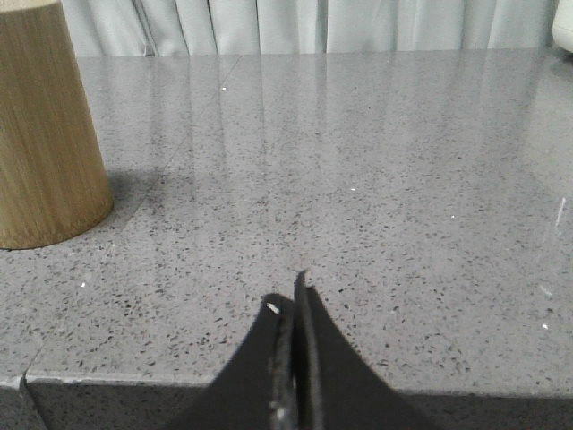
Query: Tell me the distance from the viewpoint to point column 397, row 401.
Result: About 6.8 centimeters from the camera.
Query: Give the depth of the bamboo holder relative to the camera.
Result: Somewhere near 24.0 centimeters.
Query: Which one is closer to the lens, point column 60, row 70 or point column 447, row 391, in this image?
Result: Point column 447, row 391 is the nearer one.
